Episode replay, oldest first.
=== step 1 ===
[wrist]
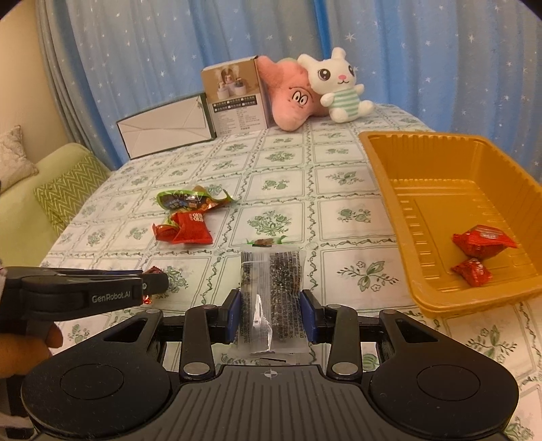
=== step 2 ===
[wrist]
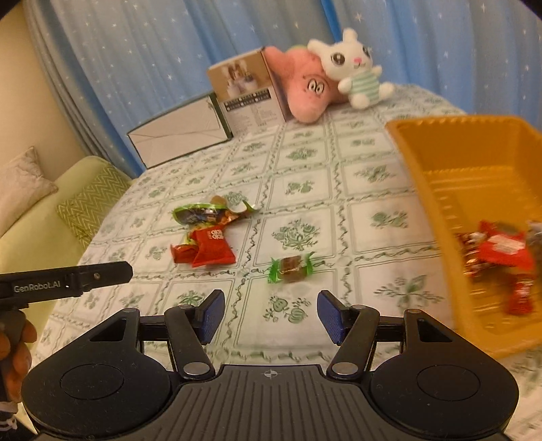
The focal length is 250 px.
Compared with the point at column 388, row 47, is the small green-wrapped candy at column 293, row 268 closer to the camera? yep
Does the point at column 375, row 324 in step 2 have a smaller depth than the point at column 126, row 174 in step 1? yep
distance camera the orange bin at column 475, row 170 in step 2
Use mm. about 238 mm
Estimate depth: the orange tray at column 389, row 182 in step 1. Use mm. about 207 mm
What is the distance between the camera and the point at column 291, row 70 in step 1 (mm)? about 510 mm
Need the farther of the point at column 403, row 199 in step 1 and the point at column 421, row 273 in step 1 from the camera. the point at column 403, row 199 in step 1
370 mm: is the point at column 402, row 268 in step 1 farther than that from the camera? nope
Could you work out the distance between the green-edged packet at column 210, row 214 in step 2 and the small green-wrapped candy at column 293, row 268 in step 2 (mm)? about 147 mm
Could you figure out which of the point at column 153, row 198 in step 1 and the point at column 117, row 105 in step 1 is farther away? the point at column 117, row 105 in step 1
